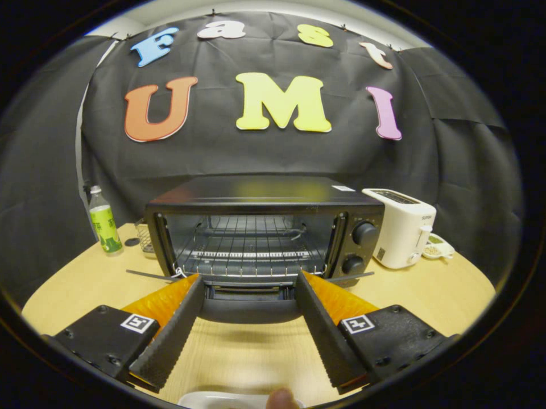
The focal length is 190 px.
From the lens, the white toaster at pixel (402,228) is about 11.8 in away.
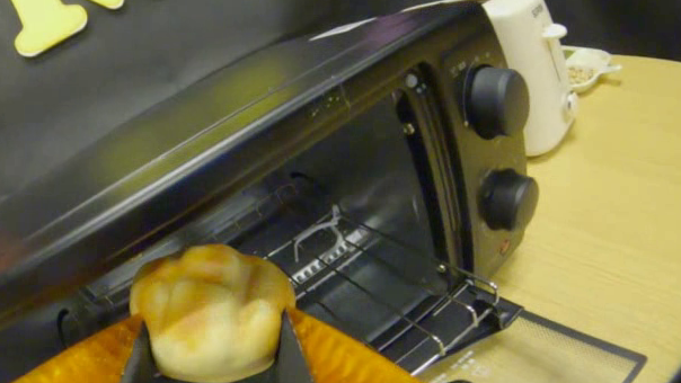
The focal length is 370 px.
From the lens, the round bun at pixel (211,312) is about 4.6 in away.
